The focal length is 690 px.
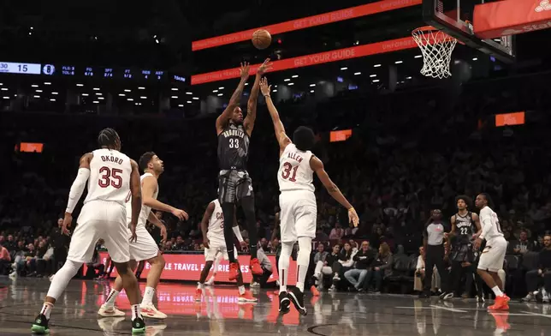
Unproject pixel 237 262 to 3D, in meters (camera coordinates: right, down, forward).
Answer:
(-0.53, 1.32, 9.59)

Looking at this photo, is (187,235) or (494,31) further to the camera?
(187,235)

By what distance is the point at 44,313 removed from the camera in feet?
19.0

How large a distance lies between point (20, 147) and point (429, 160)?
20.9 meters

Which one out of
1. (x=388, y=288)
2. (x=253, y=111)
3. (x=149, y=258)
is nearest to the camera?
(x=149, y=258)

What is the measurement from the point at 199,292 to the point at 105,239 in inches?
208

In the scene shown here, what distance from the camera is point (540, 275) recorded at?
544 inches

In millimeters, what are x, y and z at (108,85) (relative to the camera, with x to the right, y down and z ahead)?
(-8564, -4227, 35125)

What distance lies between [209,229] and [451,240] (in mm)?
4995

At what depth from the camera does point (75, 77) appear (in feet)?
111

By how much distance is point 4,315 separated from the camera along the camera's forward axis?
7461 millimetres

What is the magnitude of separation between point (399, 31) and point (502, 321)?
16.8m

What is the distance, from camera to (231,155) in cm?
941

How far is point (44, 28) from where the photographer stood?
35125mm

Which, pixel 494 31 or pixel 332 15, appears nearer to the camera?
pixel 494 31

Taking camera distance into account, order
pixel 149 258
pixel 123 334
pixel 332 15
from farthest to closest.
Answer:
pixel 332 15 → pixel 149 258 → pixel 123 334

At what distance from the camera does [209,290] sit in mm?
14086

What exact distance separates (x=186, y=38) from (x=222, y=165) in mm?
27745

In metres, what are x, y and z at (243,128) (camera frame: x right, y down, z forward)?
(-0.44, -0.55, 9.42)

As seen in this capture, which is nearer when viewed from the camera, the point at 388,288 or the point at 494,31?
the point at 494,31

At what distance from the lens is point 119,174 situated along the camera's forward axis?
6273mm

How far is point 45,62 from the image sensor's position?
3347cm

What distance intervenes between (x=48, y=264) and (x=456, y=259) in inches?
571
